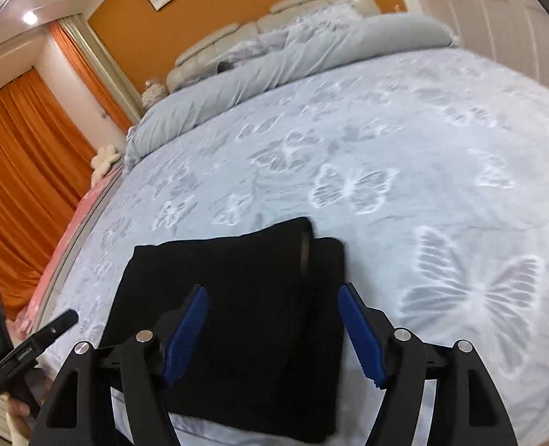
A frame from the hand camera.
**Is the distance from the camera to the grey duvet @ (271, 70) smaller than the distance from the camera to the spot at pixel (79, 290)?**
nope

